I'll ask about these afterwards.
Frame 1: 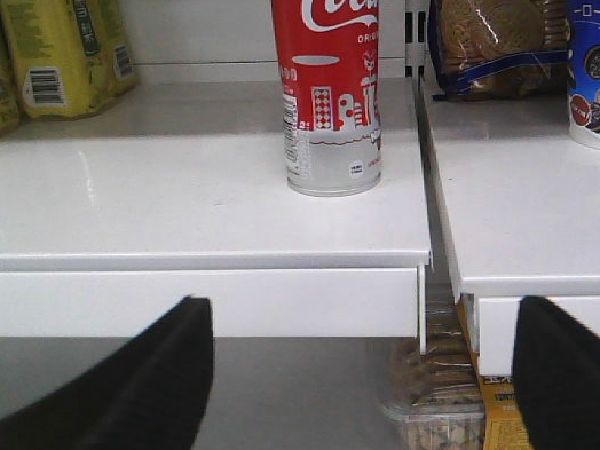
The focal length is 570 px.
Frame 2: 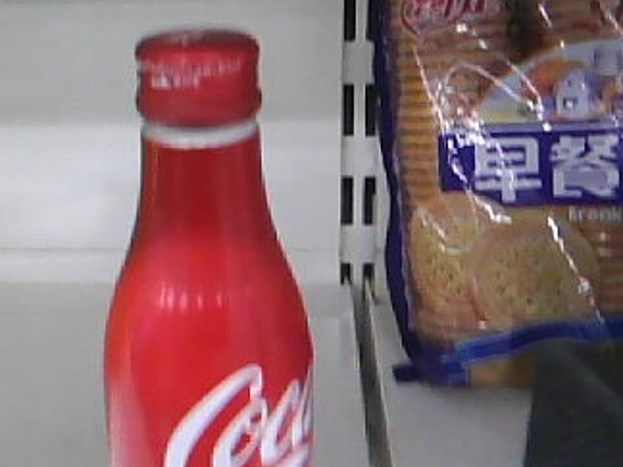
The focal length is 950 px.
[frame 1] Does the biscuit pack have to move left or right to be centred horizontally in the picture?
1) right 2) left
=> 1
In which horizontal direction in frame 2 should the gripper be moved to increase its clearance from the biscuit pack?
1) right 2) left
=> 2
